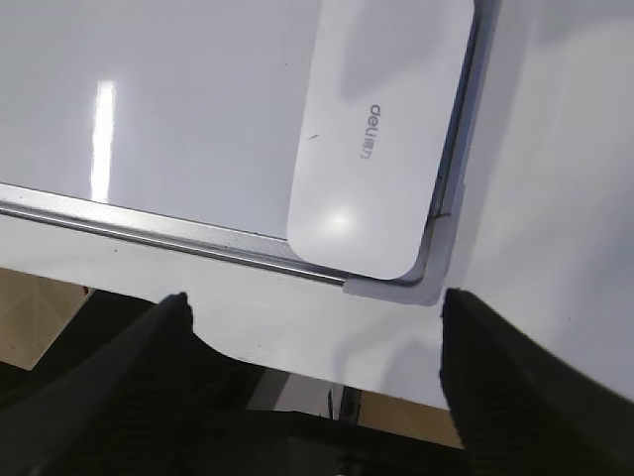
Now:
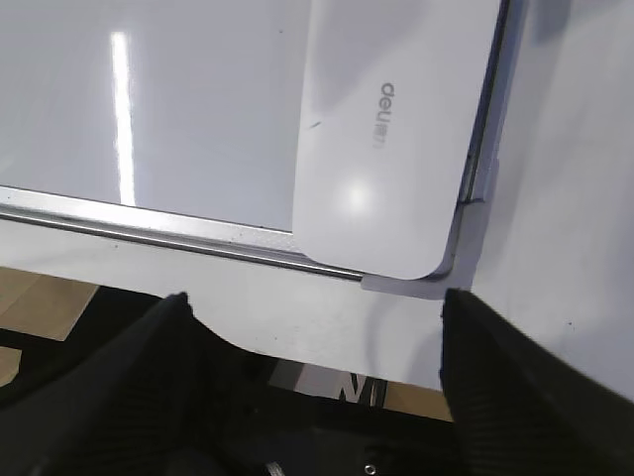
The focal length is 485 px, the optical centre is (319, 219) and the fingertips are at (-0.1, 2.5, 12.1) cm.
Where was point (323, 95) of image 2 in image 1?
[323, 111]
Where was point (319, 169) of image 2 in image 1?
[314, 174]
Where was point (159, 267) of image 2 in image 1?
[159, 270]
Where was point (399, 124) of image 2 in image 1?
[385, 139]
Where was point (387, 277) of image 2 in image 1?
[369, 277]
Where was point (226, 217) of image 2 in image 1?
[223, 223]
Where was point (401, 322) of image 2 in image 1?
[381, 329]
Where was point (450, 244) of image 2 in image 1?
[422, 251]
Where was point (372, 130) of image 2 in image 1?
[362, 144]
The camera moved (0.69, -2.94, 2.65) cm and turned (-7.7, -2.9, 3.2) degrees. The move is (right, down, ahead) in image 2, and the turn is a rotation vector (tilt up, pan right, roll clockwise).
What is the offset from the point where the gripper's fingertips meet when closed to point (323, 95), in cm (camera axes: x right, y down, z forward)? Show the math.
Same point in image 1: (323, 111)
Lens distortion: small
Without the rotation = (323, 111) rotated by (7.7, 2.9, -3.2) degrees = (340, 39)
Parallax in y = 39 − 95 = -56 px
Pixels from centre = 39 − 219 = -180 px
Depth = (focal length × move down − pixels from centre × move ahead) ÷ parallax = (485 × (-2.94) − (-180) × 2.65) ÷ (-56) = (-1425.9 − (-477)) ÷ (-56) = -948.9 ÷ (-56) = 16.9 cm
Right of the camera = (x − centre x) × depth ÷ focal length = (323 − 319) × 16.9 ÷ 485 = 0.1 cm
Down from the camera = (y − centre y) × depth ÷ focal length = (95 − 219) × 16.9 ÷ 485 = -4.3 cm
From the fingertips = (right, down, depth) − fingertips = (0.1, -4.3, 16.9) − (-0.1, 2.5, 12.1) = (0.2, -6.8, 4.8) cm
Between the fingers? no
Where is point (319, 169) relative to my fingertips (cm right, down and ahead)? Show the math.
Same point in image 1: (314, 174)
Lens distortion: small
Without the rotation = (314, 174) rotated by (7.7, 2.9, -3.2) degrees = (334, 107)
Parallax in y = 107 − 169 = -62 px
Pixels from centre = 107 − 219 = -112 px
Depth = (focal length × move down − pixels from centre × move ahead) ÷ parallax = (485 × (-2.94) − (-112) × 2.65) ÷ (-62) = (-1425.9 − (-296.8)) ÷ (-62) = -1129.1 ÷ (-62) = 18.2 cm
Right of the camera = (x − centre x) × depth ÷ focal length = (319 − 319) × 18.2 ÷ 485 = 0.0 cm
Down from the camera = (y − centre y) × depth ÷ focal length = (169 − 219) × 18.2 ÷ 485 = -1.9 cm
From the fingertips = (right, down, depth) − fingertips = (0.0, -1.9, 18.2) − (-0.1, 2.5, 12.1) = (0.1, -4.4, 6.1) cm
Between the fingers? no
